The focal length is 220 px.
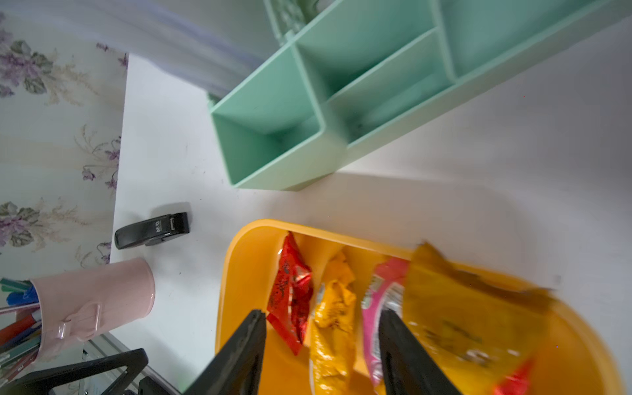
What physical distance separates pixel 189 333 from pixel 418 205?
12.97 inches

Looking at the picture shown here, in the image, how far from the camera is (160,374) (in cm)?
33.0

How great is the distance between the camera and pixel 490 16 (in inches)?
6.12

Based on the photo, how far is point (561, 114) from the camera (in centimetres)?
15.3

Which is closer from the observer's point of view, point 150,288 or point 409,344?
point 409,344

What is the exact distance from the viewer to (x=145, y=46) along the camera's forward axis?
0.139 meters

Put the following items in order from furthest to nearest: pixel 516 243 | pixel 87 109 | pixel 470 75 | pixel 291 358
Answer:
1. pixel 87 109
2. pixel 291 358
3. pixel 516 243
4. pixel 470 75

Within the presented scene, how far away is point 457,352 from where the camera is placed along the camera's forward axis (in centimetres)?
10.8

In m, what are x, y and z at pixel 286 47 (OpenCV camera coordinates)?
(-0.019, -0.091, 0.144)

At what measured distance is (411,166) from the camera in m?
0.191

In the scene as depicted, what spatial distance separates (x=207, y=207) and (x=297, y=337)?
0.189m

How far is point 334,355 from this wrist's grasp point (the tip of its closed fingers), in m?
0.093

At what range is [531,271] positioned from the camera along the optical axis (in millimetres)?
158

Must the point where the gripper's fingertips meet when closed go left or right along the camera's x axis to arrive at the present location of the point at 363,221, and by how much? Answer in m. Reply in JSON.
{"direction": "right", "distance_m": 0.045}

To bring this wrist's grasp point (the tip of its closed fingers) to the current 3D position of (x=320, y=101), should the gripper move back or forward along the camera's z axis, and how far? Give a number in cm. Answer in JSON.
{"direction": "forward", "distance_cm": 4.5}

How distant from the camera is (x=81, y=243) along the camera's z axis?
0.415 metres

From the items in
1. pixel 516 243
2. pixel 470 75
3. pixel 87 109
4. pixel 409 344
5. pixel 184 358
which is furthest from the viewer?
pixel 87 109

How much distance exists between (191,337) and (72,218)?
323 mm

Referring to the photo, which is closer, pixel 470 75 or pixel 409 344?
pixel 409 344

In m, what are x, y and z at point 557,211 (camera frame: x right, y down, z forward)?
(0.167, 0.009, 0.153)

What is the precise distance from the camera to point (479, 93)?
16.9 centimetres

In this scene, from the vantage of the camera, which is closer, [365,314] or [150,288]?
[365,314]

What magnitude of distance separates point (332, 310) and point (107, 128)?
1.717 ft

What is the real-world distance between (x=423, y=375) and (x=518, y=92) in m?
0.196

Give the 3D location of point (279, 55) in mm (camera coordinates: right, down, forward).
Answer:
(-24, -88, 147)

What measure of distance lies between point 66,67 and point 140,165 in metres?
0.218

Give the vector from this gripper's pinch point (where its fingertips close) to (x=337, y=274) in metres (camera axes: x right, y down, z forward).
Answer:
(0.018, 0.009, 0.089)
